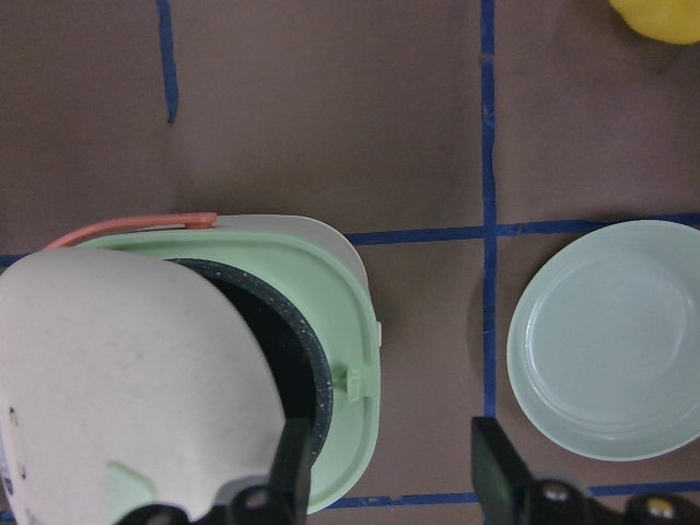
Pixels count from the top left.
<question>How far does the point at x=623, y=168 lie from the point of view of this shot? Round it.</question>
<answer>16 in</answer>
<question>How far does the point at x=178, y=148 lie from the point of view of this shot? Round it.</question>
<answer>16 in</answer>
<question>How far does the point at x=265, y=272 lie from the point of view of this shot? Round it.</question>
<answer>9 in</answer>
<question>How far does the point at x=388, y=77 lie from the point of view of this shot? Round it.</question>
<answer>15 in</answer>
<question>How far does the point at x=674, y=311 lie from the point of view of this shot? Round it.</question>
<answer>16 in</answer>
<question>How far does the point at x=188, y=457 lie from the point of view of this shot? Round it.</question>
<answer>7 in</answer>
